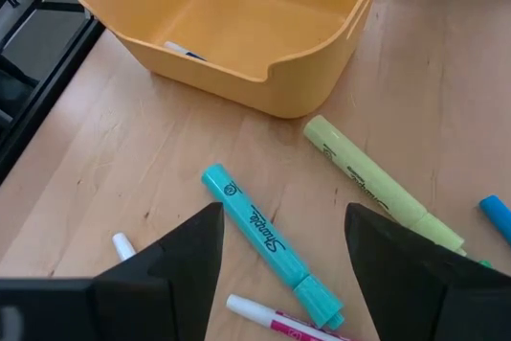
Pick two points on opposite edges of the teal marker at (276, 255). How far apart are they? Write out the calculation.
Actual size ≈ 12.4 cm
Opposite edges: (204, 171), (338, 326)
Size in pixels = √((338 − 204)² + (326 − 171)²) = 205 px
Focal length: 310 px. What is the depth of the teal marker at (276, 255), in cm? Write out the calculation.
Distance = focal length × actual size / size in pixels = 310 × 12.4 / 205 = 18.8 cm
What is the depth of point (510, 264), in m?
0.17
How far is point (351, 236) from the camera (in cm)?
9.9
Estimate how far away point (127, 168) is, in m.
0.24
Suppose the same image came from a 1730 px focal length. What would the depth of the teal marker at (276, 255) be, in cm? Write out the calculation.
Distance = focal length × actual size / size in pixels = 1730 × 12.4 / 205 = 104.6 cm
